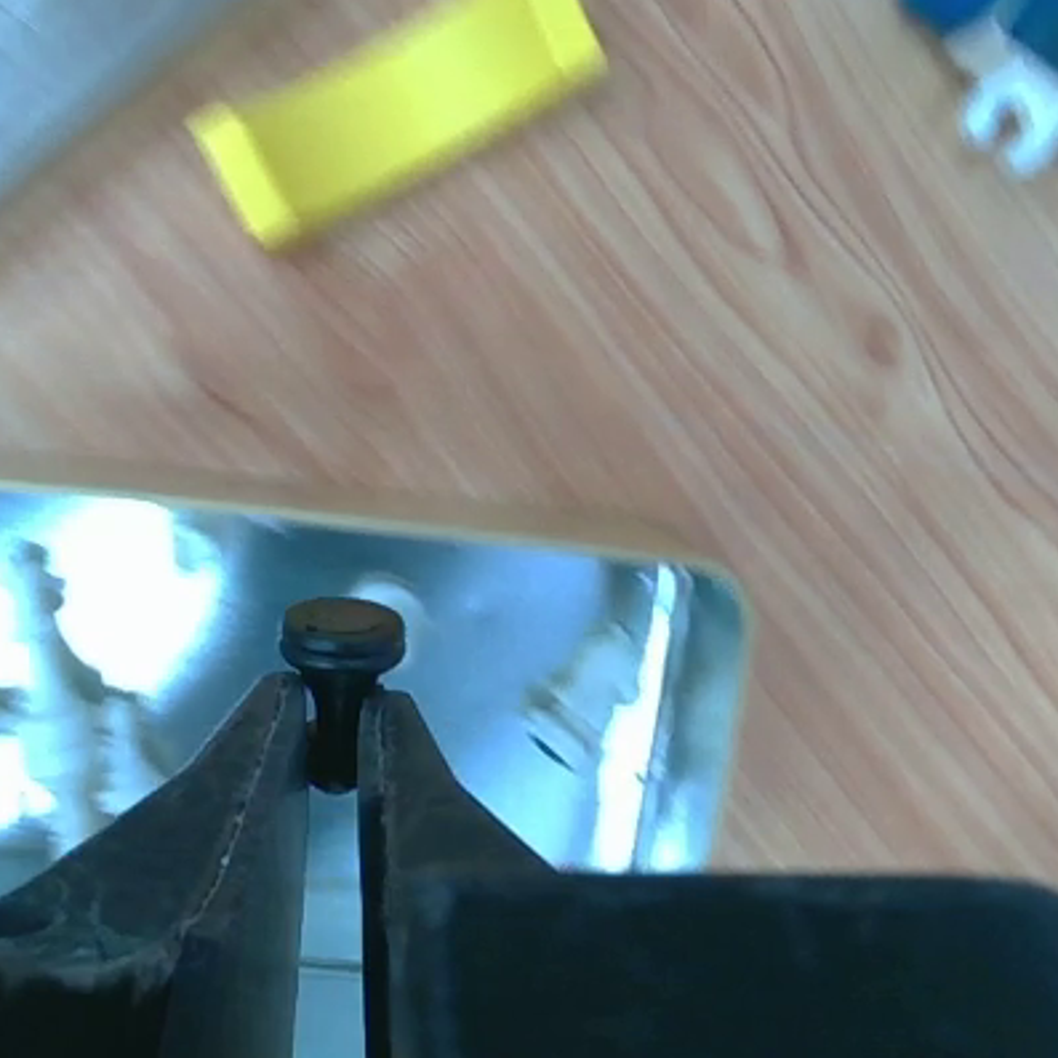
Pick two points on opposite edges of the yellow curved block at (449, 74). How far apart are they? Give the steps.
Physical size ≈ 7.6 cm
Edge pixels: (225, 189), (581, 8)
Size in the image = √((581 − 225)² + (189 − 8)²) = 399 px
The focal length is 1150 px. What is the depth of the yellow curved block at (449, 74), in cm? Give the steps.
Depth = focal length × physical size / size in the image = 1150 × 7.6 / 399 = 21.9 cm
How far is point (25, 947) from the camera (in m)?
0.071
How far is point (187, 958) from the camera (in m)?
0.069
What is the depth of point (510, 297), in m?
0.251
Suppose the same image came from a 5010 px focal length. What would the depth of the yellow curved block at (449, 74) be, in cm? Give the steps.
Depth = focal length × physical size / size in the image = 5010 × 7.6 / 399 = 95.4 cm
